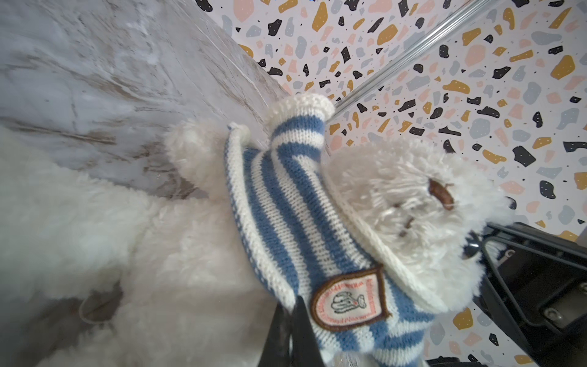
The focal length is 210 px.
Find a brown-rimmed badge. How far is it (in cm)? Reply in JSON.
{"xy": [347, 306], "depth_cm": 8.6}
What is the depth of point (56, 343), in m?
0.111
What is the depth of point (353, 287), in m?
0.086
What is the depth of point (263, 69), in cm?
56.4
